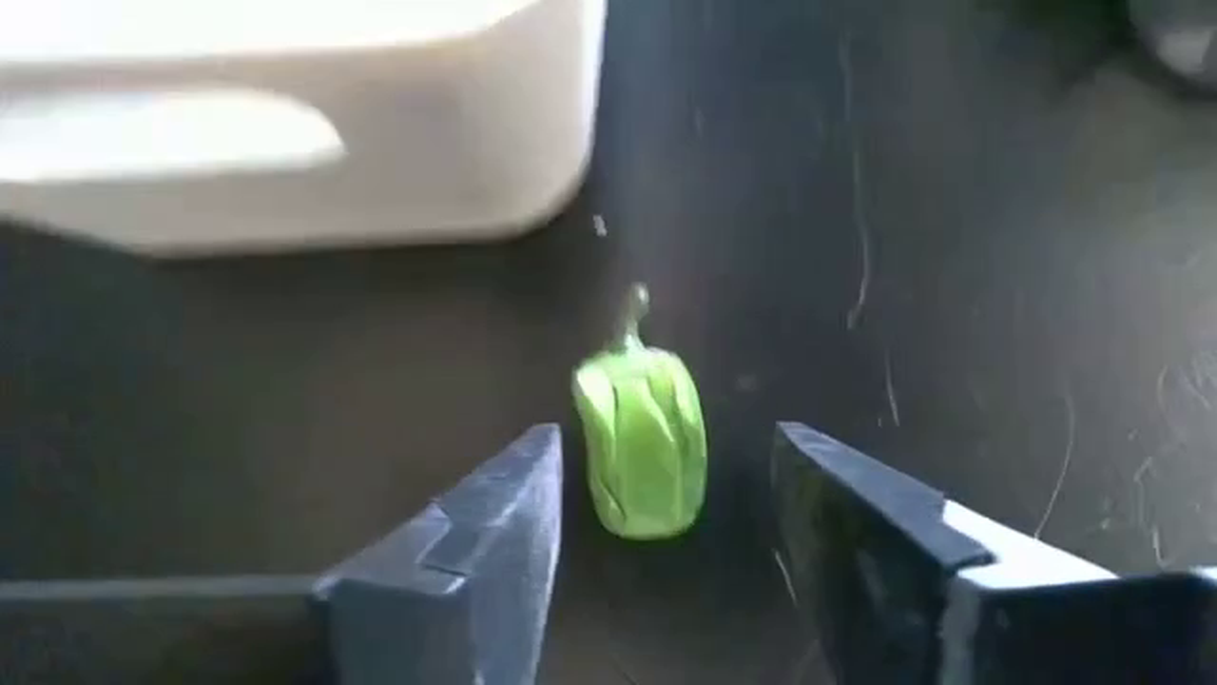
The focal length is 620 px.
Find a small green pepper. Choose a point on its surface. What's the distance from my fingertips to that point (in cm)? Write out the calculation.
Where the fingertips would meet: at (678, 449), depth ≈ 10.9 cm
Small green pepper: at (636, 391), depth ≈ 11.3 cm
Forward = object depth - fingertip depth = 11.3 - 10.9 = 0.4 cm
Right of the fingertips ≈ -0.7 cm
Down from the fingertips ≈ -1.0 cm
Total distance = √(forward² + right² + down²) = √(0.4² + (-0.7)² + (-1.0)²) = 1.3 cm
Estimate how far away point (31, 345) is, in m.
0.143
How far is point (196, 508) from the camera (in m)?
0.136
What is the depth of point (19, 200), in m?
0.104
